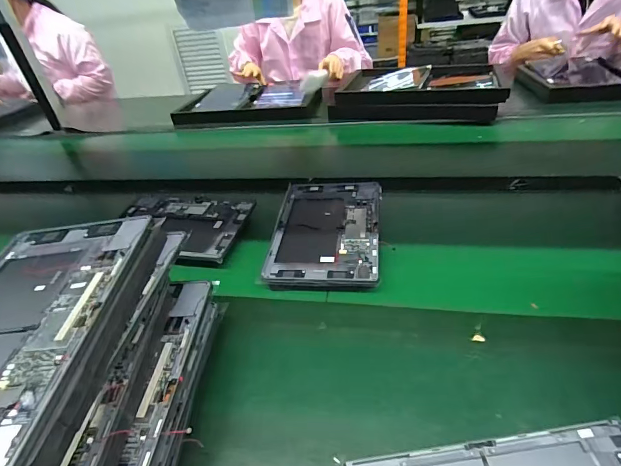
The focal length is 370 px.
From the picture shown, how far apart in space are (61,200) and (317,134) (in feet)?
3.50

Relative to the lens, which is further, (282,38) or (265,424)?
(282,38)

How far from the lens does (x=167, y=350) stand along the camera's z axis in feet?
1.20

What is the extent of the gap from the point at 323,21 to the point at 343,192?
2.788 feet

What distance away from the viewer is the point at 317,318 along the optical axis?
46.9 cm

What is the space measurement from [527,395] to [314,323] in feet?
0.78

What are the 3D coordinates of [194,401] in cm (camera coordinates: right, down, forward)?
(-11.7, 17.0, 37.0)

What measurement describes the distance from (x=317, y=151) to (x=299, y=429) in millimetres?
854

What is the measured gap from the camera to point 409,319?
455 millimetres

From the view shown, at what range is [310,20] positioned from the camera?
1.24 metres

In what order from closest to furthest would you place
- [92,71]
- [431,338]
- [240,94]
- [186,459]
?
[186,459] < [431,338] < [240,94] < [92,71]

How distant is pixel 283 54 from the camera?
132.4 cm

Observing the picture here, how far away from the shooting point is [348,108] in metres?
1.05

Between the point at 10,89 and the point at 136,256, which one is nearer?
the point at 136,256

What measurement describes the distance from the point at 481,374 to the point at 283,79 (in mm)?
1247

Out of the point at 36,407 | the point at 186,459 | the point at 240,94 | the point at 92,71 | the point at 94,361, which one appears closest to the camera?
the point at 36,407

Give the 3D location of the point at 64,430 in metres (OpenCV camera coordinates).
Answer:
(-0.161, 0.129, 0.240)

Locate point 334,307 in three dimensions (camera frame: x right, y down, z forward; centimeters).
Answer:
(3.1, 9.9, 48.9)

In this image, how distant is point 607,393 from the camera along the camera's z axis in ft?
1.22

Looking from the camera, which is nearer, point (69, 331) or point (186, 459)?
point (69, 331)

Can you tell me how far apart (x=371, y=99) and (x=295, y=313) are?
2.477ft

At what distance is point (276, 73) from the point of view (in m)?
1.37

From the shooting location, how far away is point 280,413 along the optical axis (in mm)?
377
